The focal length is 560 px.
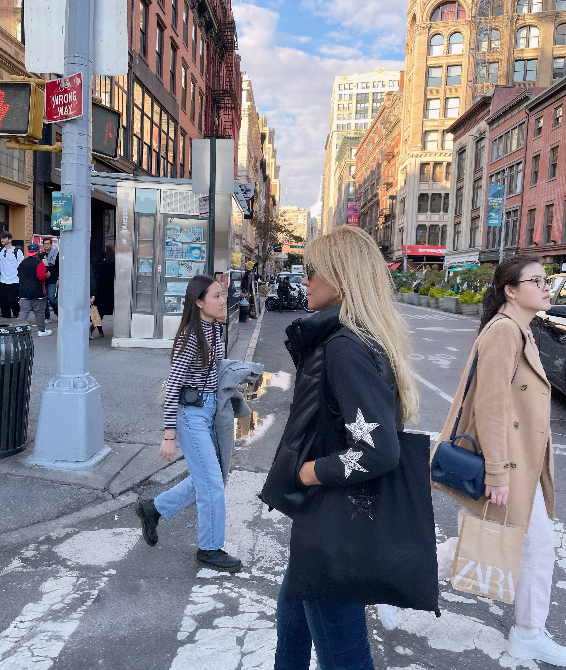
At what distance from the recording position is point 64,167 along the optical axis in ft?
15.8

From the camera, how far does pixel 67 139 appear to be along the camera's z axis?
4.76 metres

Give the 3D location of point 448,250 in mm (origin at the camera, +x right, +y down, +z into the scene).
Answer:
(16529, -8466, 56188)

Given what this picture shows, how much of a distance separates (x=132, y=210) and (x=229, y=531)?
8.75 meters

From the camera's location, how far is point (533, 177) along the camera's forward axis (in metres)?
38.7

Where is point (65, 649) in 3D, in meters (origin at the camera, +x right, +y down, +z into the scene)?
(-1.01, 1.46, 2.61)

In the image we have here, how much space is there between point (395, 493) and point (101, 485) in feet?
11.0

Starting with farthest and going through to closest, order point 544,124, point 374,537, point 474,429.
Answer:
point 544,124 > point 474,429 > point 374,537

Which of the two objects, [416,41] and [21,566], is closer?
[21,566]

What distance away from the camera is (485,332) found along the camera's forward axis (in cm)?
266

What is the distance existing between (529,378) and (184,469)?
11.0 feet

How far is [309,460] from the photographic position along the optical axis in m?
1.77

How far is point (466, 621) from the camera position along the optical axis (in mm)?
2934

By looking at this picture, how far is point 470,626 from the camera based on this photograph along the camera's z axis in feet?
9.50

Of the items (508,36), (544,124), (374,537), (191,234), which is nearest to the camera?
(374,537)

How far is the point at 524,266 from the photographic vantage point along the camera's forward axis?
2740 mm

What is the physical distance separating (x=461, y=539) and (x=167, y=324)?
383 inches

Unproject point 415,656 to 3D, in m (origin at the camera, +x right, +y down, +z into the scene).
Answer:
(0.62, 1.51, 2.63)

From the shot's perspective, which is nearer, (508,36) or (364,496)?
(364,496)

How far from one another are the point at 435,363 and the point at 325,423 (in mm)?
10585

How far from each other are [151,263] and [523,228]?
3483 cm

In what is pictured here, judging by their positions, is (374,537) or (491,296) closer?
(374,537)

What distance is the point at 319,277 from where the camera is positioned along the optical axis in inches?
75.9
